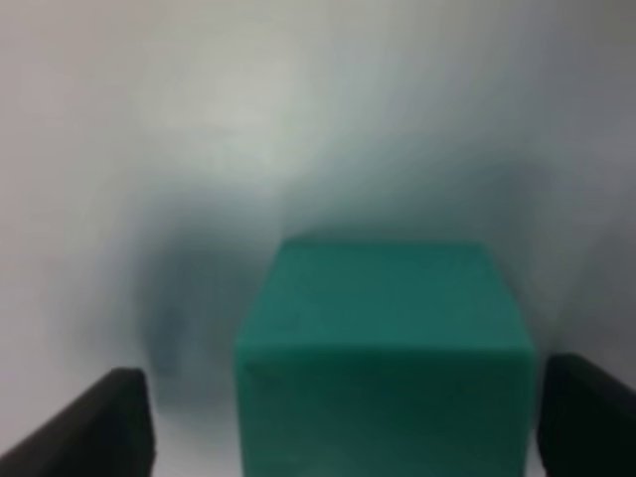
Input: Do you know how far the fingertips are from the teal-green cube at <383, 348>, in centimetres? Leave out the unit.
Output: 3.8
